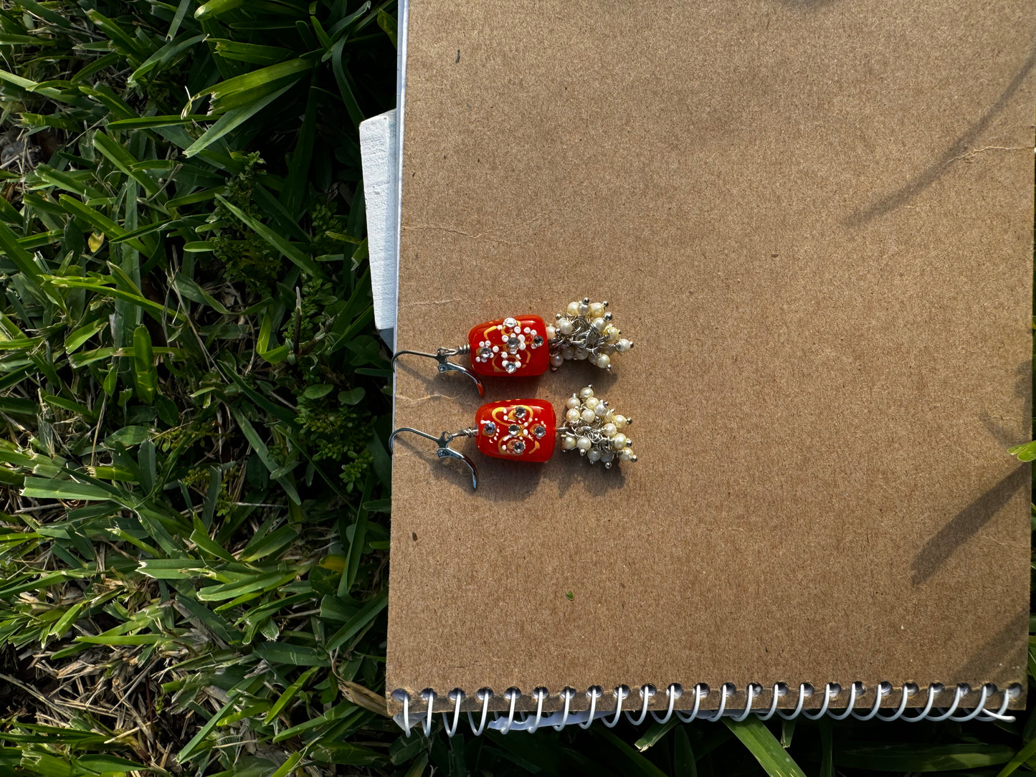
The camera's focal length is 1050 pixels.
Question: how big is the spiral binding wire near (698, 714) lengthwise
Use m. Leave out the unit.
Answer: 0.142

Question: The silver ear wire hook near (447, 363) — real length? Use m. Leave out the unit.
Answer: 0.020

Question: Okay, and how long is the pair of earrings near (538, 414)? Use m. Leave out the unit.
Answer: 0.058

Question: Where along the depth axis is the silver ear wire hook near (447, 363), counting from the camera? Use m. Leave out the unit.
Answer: 0.239

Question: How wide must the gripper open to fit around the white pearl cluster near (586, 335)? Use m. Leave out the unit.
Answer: 0.014

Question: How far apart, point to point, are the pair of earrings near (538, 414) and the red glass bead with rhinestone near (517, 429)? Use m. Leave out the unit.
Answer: 0.006

